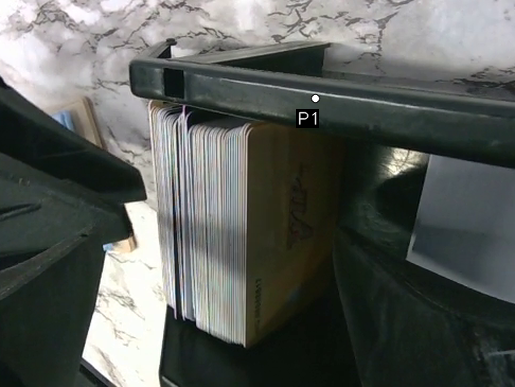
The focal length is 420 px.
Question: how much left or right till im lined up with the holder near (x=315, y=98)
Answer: 2.2 cm right

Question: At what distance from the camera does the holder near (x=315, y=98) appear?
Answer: 8.3 cm

